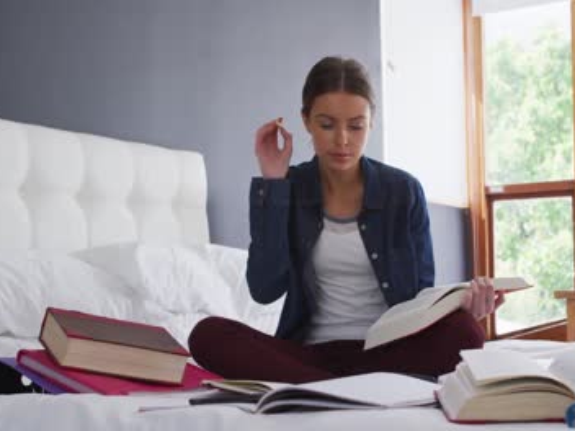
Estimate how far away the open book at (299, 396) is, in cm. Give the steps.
Endpoints: (190, 399), (437, 389)
Actual span: about 30.9 cm
Apparent span = sqrt((437 - 190)^2 + (399 - 389)^2) = 247 px
Focal length: about 930 px
Distance = focal length * actual span / apparent span = 930 * 30.9 / 247 = 116.3 cm
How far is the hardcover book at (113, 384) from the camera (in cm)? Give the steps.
Endpoints: (16, 358), (219, 377)
Actual span: about 32.8 cm
Apparent span = sqrt((219 - 16)^2 + (377 - 358)^2) = 204 px
Distance = focal length * actual span / apparent span = 930 * 32.8 / 204 = 149.5 cm
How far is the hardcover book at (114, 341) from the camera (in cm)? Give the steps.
Endpoints: (40, 333), (189, 360)
Actual span: about 25.7 cm
Apparent span = sqrt((189 - 40)^2 + (360 - 333)^2) = 151 px
Distance = focal length * actual span / apparent span = 930 * 25.7 / 151 = 158.3 cm
